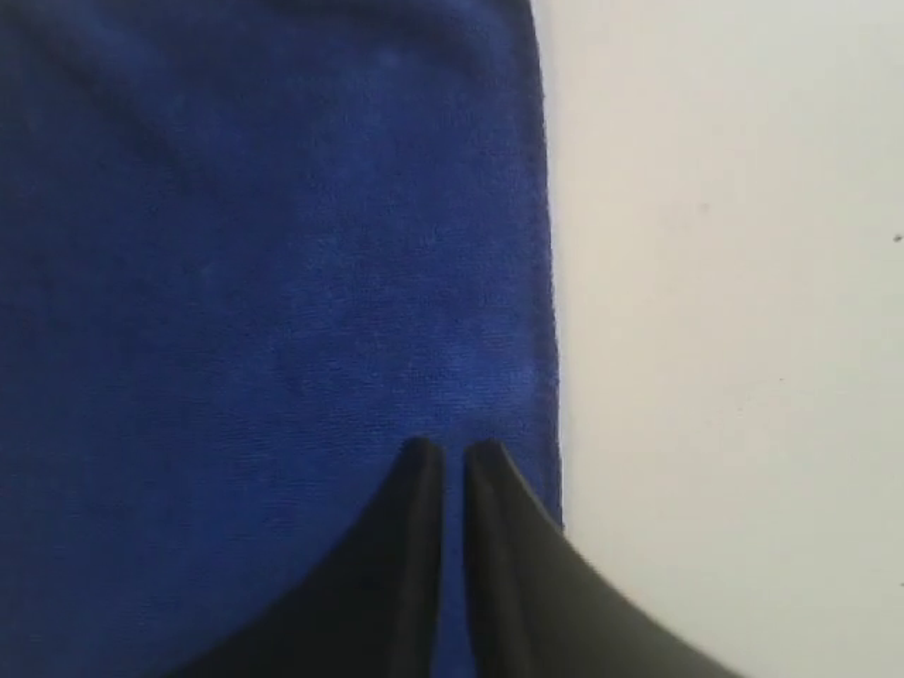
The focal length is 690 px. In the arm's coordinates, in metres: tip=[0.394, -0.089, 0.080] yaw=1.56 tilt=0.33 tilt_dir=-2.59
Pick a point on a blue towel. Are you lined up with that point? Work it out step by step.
Blue towel: at (274, 225)
Spot straight below the gripper: (490, 405)
Error right in the picture: about -0.064 m
Error up in the picture: about 0.048 m
Picture right, in the arm's axes = (cos(yaw), sin(yaw)) = (cos(1.56), sin(1.56)) = (0.011, 1.000)
Picture up, in the arm's axes = (-sin(yaw), cos(yaw)) = (-1.000, 0.011)
Move = error right * picture right + error up * picture up = -0.064 * (0.011, 1.000) + 0.048 * (-1.000, 0.011) = (-0.049, -0.063) m
Target = tip + move = (0.394, -0.089) + (-0.049, -0.063) = (0.345, -0.152) m
Length of the move = sqrt((-0.049)^2 + (-0.063)^2) = 0.080 m
Lined up (within 0.02 m)? 0.080 >= 0.02, so no
